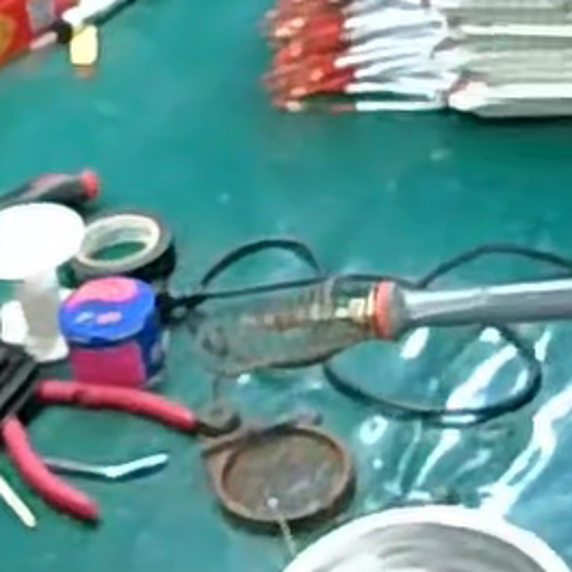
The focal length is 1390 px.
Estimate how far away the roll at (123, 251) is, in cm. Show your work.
Endpoints: (69, 263), (175, 262)
Physical size ~ 6.5 cm
Size in the image = sqrt((175 - 69)**2 + (263 - 262)**2) = 106 px
Depth = focal length * physical size / size in the image = 1390 * 6.5 / 106 = 85.2 cm
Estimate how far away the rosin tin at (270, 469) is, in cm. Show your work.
Endpoints: (207, 474), (355, 474)
Physical size ~ 7.3 cm
Size in the image = 355 - 207 = 148 px
Depth = focal length * physical size / size in the image = 1390 * 7.3 / 148 = 68.6 cm
